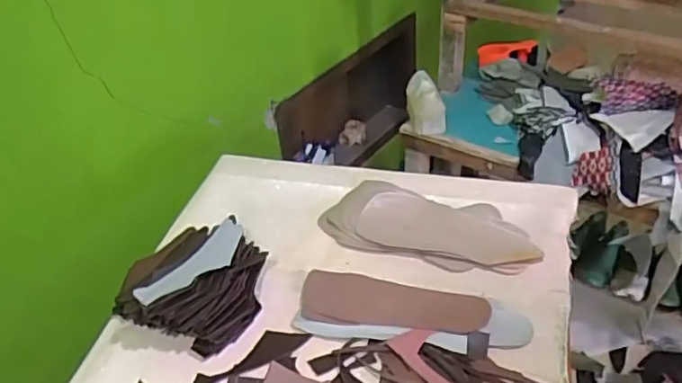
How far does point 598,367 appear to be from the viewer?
1484 millimetres

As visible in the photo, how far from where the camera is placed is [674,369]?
145.2 cm

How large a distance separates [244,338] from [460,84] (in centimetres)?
89.0

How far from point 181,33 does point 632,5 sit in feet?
3.82

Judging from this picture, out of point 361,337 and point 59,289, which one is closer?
point 361,337

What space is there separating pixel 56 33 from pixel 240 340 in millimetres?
574

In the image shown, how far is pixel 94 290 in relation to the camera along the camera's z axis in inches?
48.09

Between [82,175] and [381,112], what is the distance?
1.09m

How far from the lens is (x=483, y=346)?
2.462ft

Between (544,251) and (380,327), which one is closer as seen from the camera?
(380,327)

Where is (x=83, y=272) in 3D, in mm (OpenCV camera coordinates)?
(-507, 160, 1200)

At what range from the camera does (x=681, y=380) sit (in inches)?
56.33

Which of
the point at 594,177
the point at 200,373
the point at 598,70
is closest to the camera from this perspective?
the point at 200,373

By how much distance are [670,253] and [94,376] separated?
96.4 centimetres

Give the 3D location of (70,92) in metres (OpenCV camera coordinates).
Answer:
(-0.458, -0.168, 1.032)

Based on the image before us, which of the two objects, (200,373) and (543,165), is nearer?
(200,373)

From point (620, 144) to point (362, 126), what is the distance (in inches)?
33.58

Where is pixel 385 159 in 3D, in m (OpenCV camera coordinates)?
(0.137, -0.098, 1.874)

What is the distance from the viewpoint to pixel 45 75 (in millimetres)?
1001

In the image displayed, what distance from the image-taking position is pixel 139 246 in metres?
1.23

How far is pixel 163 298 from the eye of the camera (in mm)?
725

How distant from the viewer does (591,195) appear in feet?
3.64

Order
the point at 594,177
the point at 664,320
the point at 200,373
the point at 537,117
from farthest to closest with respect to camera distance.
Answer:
the point at 664,320 → the point at 537,117 → the point at 594,177 → the point at 200,373
